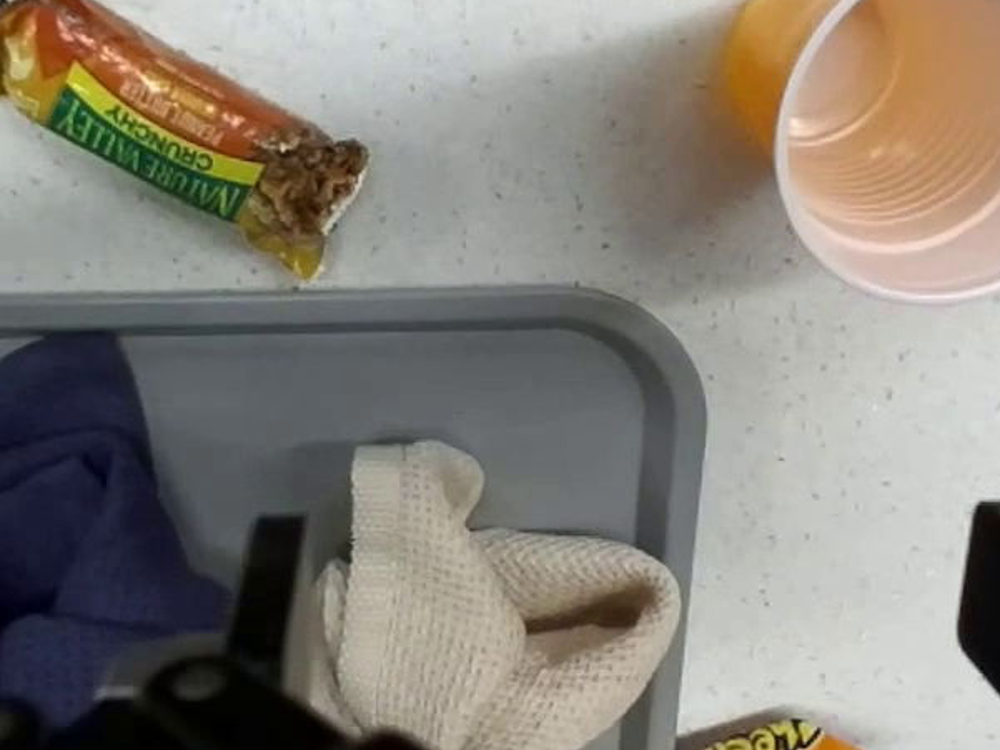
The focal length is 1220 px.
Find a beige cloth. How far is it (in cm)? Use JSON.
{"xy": [500, 627], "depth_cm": 44.9}
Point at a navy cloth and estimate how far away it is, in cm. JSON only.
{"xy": [77, 586], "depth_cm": 41.5}
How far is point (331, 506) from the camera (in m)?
0.470
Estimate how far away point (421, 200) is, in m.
0.425
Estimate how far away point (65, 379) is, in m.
0.440
